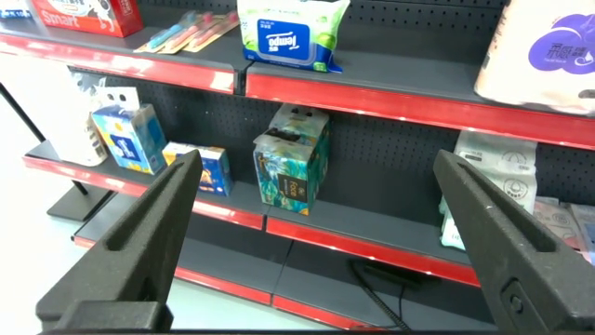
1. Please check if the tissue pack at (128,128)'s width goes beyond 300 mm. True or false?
false
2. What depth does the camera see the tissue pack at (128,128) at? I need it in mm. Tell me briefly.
About 746 mm.
